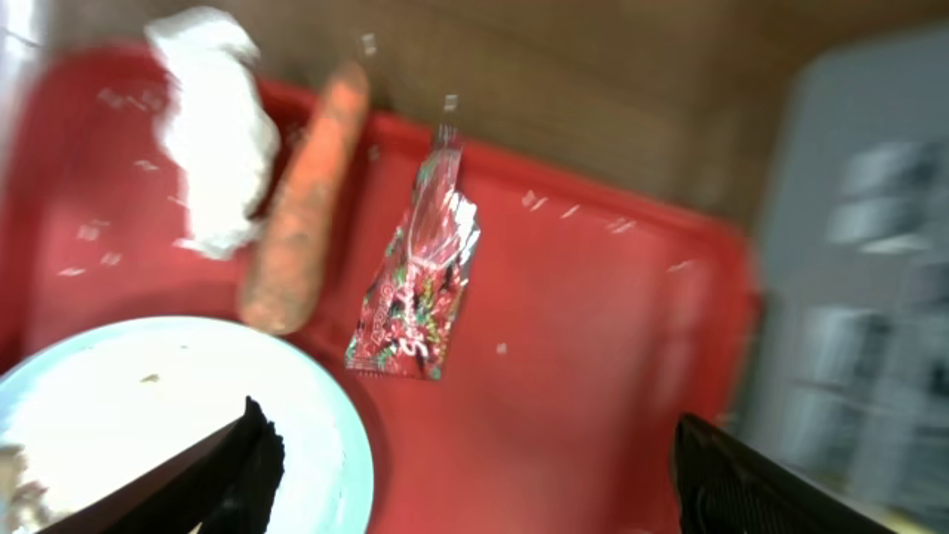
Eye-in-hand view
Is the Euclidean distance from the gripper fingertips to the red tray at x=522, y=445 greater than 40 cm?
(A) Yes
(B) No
(B) No
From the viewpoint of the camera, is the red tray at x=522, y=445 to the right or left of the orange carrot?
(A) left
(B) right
(B) right
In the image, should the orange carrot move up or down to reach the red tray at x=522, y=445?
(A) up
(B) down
(B) down
